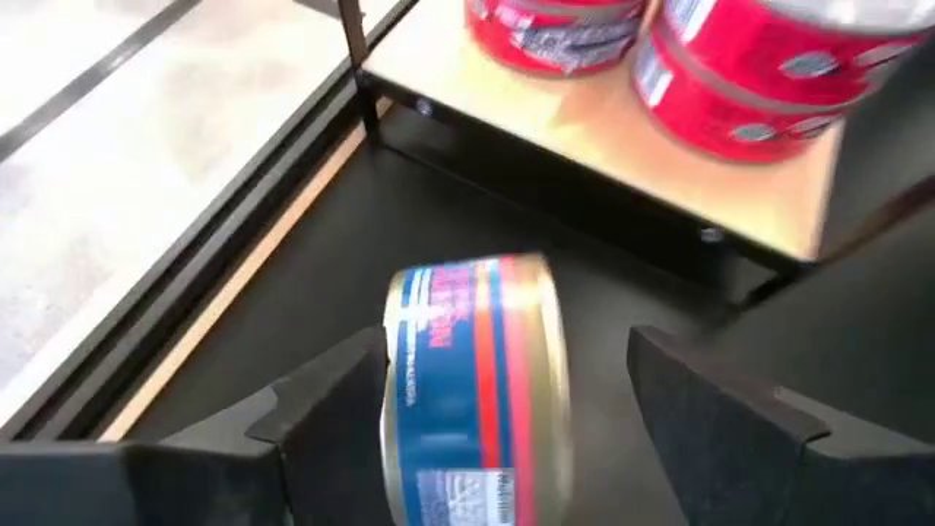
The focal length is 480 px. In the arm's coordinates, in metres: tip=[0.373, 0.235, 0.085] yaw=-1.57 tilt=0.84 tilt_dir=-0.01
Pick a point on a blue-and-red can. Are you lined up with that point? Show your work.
Blue-and-red can: at (471, 387)
Where the gripper would land if it went straight down: (514, 350)
Error right in the image: about -0.010 m
Error up in the image: about -0.009 m
Image right, in the arm's axes = (cos(yaw), sin(yaw)) = (cos(-1.57), sin(-1.57)) = (0.001, -1.000)
Image up, in the arm's axes = (-sin(yaw), cos(yaw)) = (1.000, 0.001)
Move = error right * image right + error up * image up = -0.010 * (0.001, -1.000) + (-0.009) * (1.000, 0.001) = (-0.009, 0.010) m
New position = tip + move = (0.373, 0.235) + (-0.009, 0.010) = (0.364, 0.245) m
Distance to move = sqrt((-0.009)^2 + 0.010^2) = 0.013 m
Lined up (within 0.02 m)? 0.013 < 0.02, so yes
